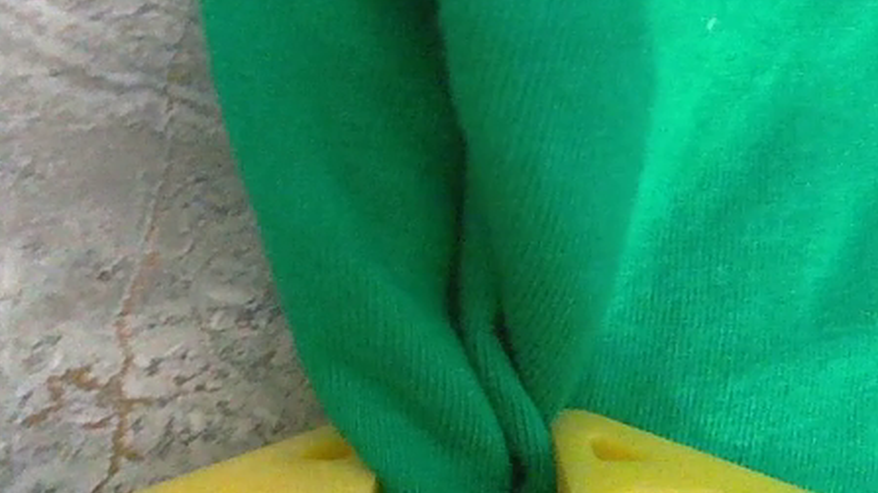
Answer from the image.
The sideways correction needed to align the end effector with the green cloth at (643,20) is 0.019 m right.
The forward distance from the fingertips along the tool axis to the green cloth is 0.017 m.
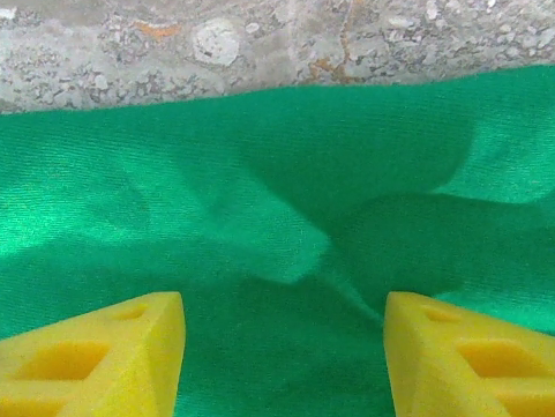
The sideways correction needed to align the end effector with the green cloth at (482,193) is 0.038 m right.
